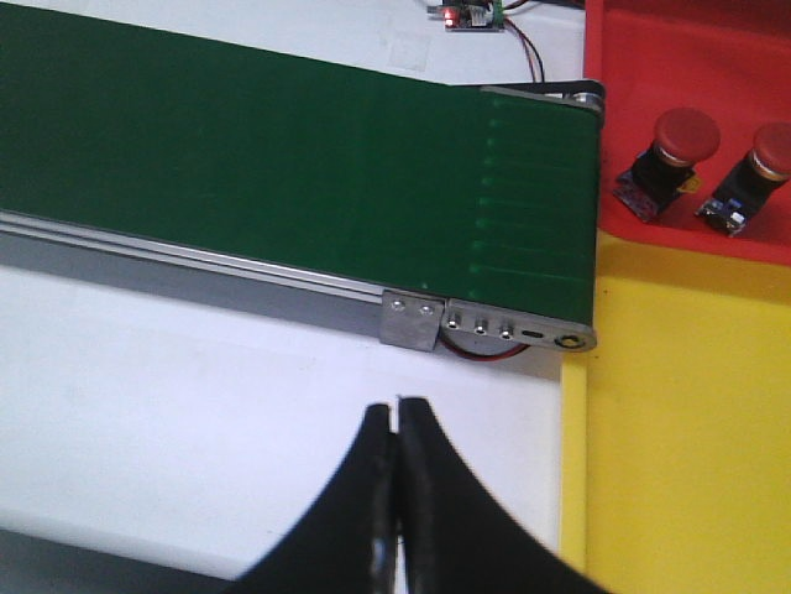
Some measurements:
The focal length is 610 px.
Using the gripper's own axes, the move from the fingertips to the red-capped push button at <685, 133> is 0.169 m right, 0.026 m up and 0.274 m forward.
Centering the claw on the long green conveyor belt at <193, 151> means moving it 0.118 m left and 0.018 m up.
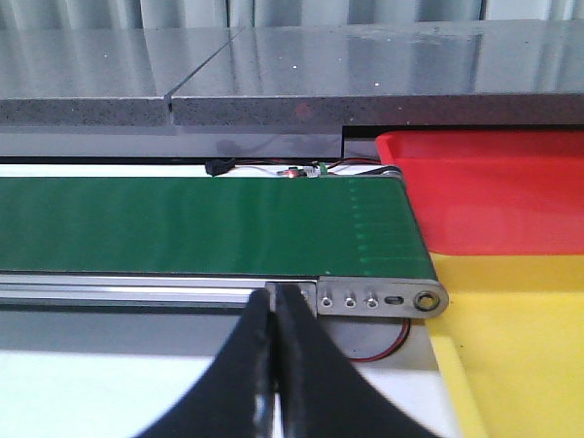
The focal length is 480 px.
Using the gripper's own axes, the move from the fingertips to the yellow tray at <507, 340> is 0.164 m right, 0.147 m down and 0.187 m forward.
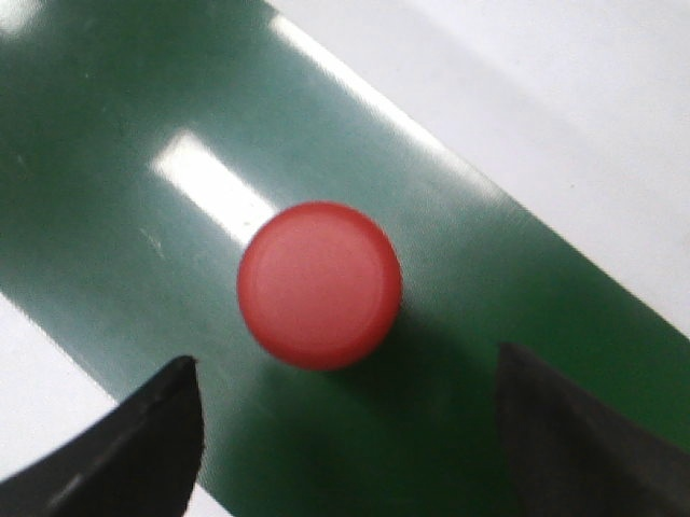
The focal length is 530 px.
Using the gripper's own axes, the move from the fingertips to the red button is 0.008 m left, 0.023 m up and 0.007 m forward.
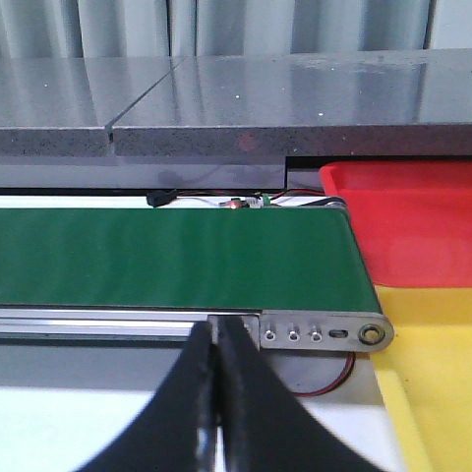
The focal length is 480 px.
Using the gripper's own axes, the move from the fingertips to the yellow plastic tray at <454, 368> is 0.168 m right, 0.147 m down and 0.193 m forward.
